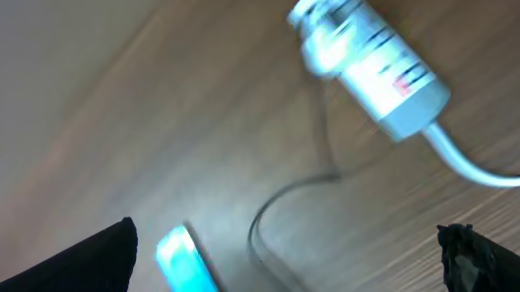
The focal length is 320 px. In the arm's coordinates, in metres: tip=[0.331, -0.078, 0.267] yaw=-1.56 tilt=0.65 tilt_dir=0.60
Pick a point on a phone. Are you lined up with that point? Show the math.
Phone: at (189, 271)
Spot straight below the gripper: (390, 175)
Offset right in the image: about -0.274 m
Offset up in the image: about -0.142 m
Image right, in the arm's axes = (cos(yaw), sin(yaw)) = (cos(-1.56), sin(-1.56)) = (0.011, -1.000)
Image up, in the arm's axes = (-sin(yaw), cos(yaw)) = (1.000, 0.011)
Move = offset right * image right + offset up * image up = -0.274 * (0.011, -1.000) + (-0.142) * (1.000, 0.011) = (-0.145, 0.272) m
New position = tip + move = (0.331, -0.078) + (-0.145, 0.272) = (0.186, 0.194) m
Length of the move = sqrt((-0.145)^2 + 0.272^2) = 0.308 m
Lined up (within 0.02 m)? 0.308 >= 0.02, so no
